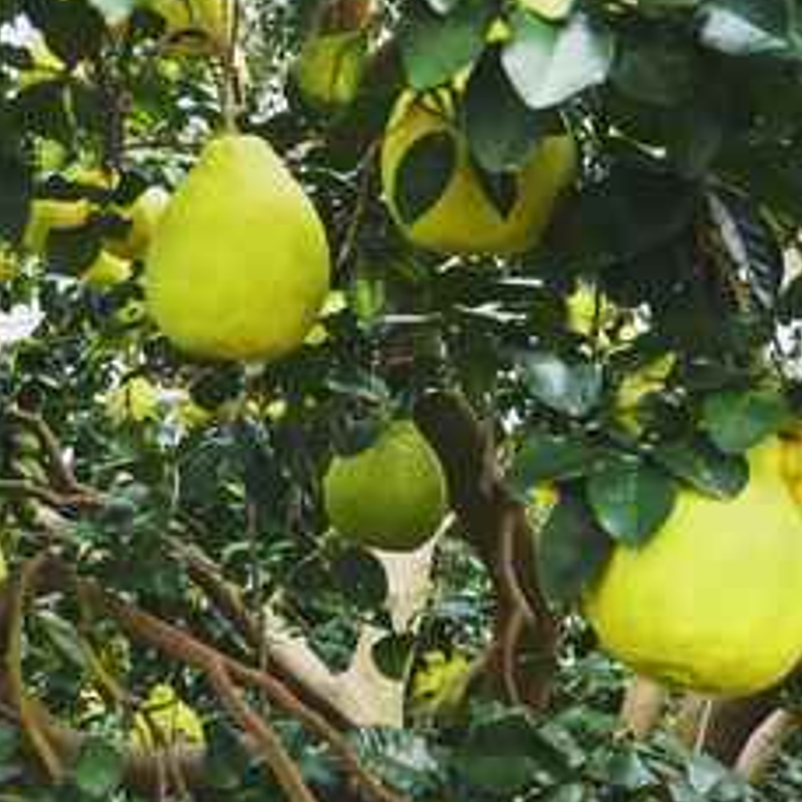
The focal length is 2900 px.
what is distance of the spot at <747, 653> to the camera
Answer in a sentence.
Relative to the camera, the spot at <747, 653> sits at a depth of 6.1 ft.
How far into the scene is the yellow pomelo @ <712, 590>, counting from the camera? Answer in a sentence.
The yellow pomelo @ <712, 590> lies at roughly 6.0 ft from the camera.
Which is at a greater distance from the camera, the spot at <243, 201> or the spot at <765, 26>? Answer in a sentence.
Seen from the camera, of the spot at <243, 201> and the spot at <765, 26> the further one is the spot at <243, 201>.
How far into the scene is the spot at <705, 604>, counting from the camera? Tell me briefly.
The depth of the spot at <705, 604> is 6.0 ft.
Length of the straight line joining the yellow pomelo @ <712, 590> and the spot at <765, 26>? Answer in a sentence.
The straight-line distance between the yellow pomelo @ <712, 590> and the spot at <765, 26> is 1.2 ft.
